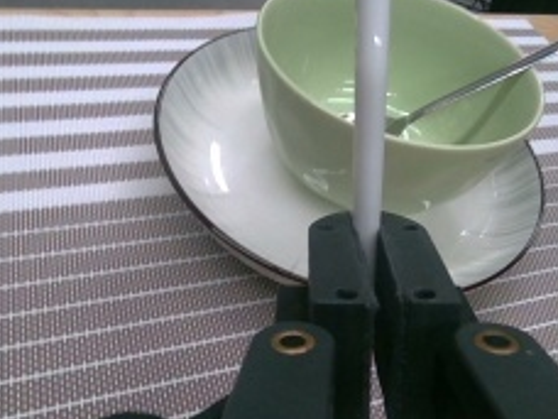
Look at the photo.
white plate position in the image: x=204, y=131
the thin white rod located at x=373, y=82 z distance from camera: 9.3 centimetres
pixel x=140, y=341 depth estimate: 19.5 centimetres
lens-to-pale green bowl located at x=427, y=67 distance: 26.5 centimetres
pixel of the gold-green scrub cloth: No gold-green scrub cloth in this image
